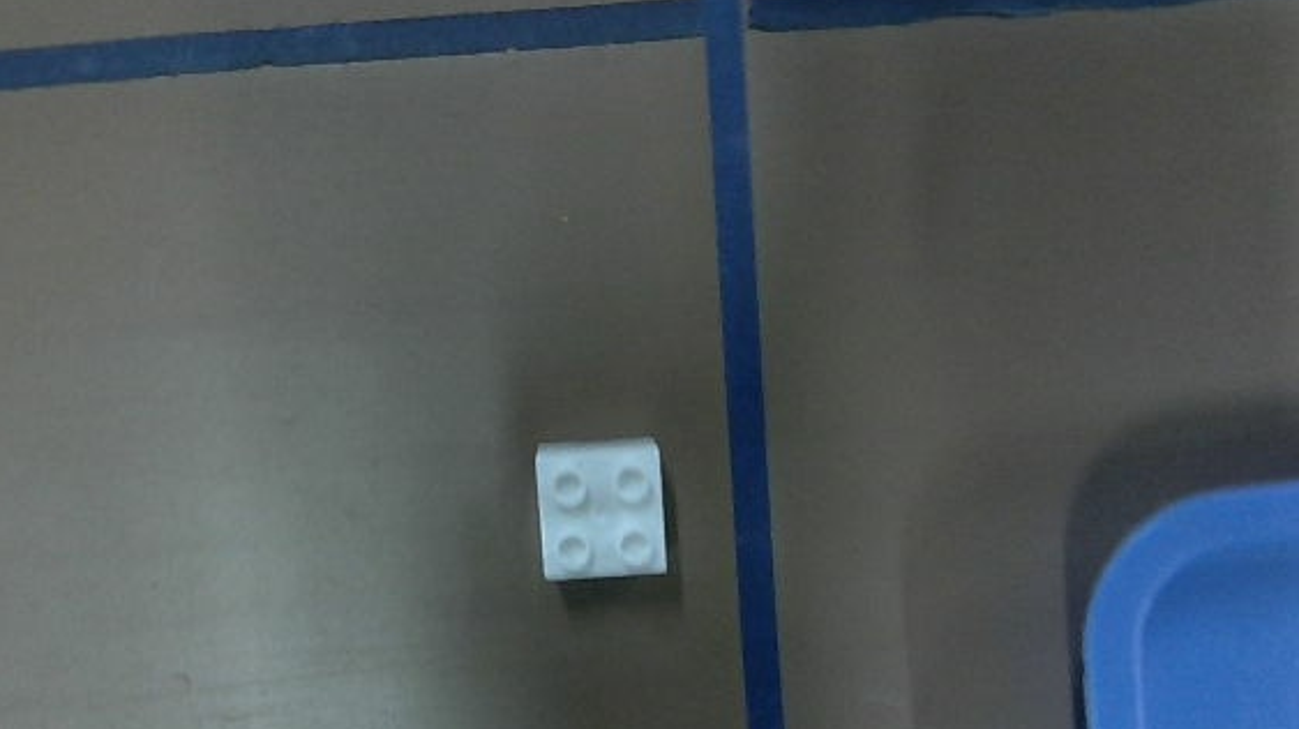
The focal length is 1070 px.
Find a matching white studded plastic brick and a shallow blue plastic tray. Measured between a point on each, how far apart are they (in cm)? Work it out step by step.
Matching white studded plastic brick: at (601, 492), depth ≈ 27.7 cm
Shallow blue plastic tray: at (1196, 630), depth ≈ 29.6 cm
Offset in the image plane ≈ 17.0 cm
Depth offset = 29.6 - 27.7 = 1.9 cm
Total distance = sqrt(offset in the image plane^2 + depth offset^2) = sqrt(17.0^2 + 1.9^2) = 17.1 cm
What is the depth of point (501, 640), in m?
0.302
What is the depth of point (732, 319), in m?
0.290
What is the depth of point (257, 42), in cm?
28.0
